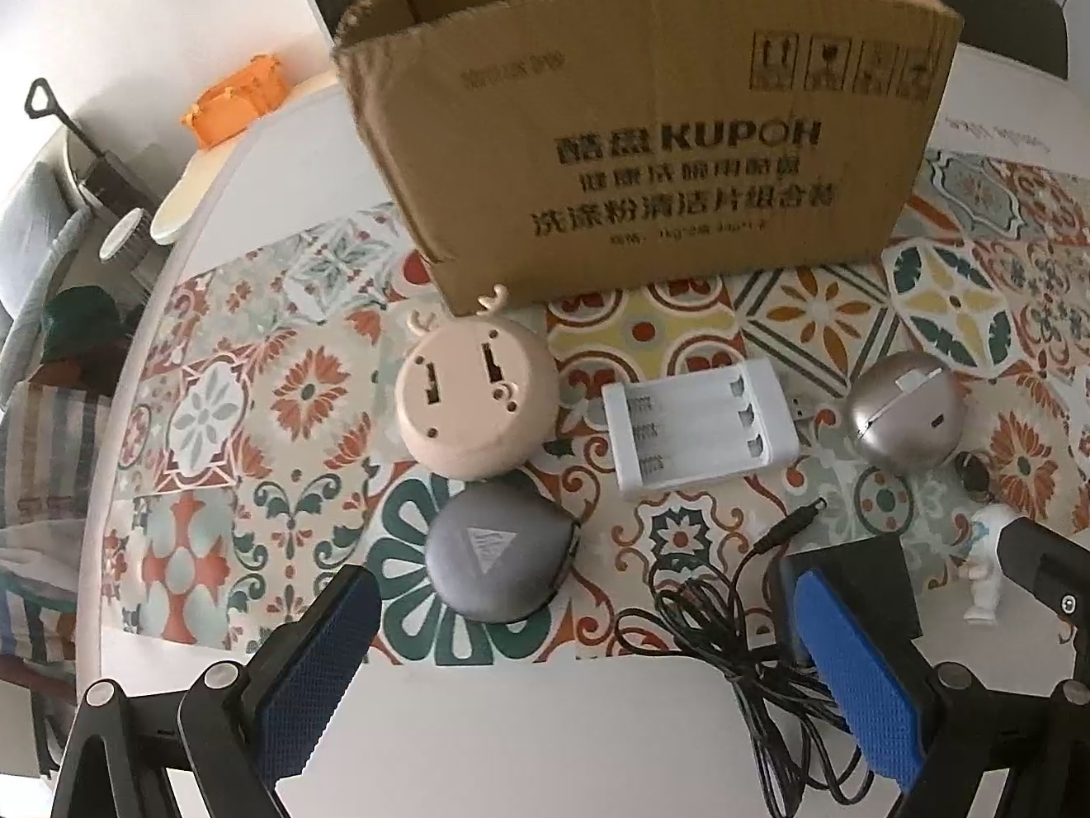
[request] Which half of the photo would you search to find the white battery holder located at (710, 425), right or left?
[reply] right
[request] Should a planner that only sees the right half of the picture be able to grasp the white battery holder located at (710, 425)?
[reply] yes
